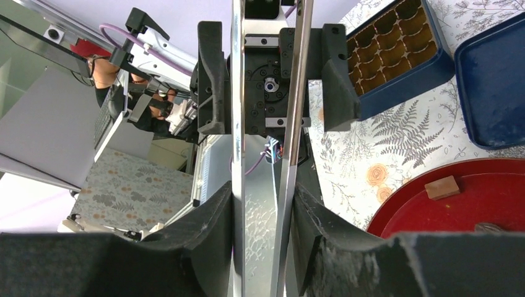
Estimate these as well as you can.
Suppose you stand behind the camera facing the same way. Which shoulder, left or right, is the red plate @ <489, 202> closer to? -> right
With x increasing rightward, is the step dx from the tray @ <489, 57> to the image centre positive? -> no
